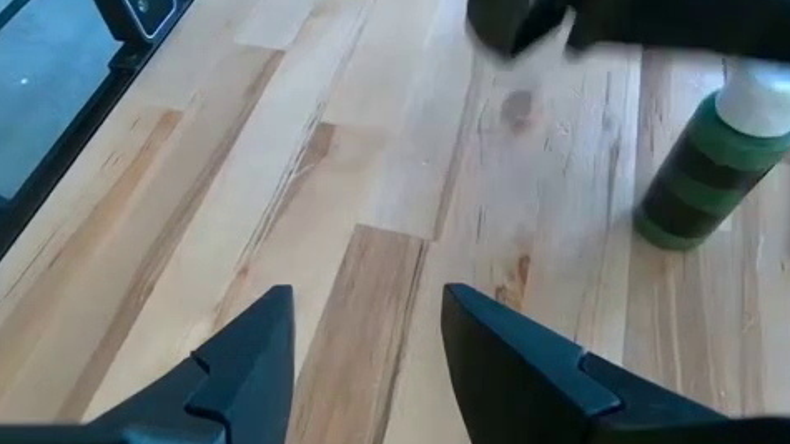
Prompt: Seen from the wrist camera, if the arm fetches the green paint bottle at 742,130 and brings it back to the gripper's starting point, is the trip back a move to the left?
Response: yes

Prompt: Hand placement for shoving the green paint bottle at 742,130 away from the gripper: left or right side of it, from the camera's view?
Response: left

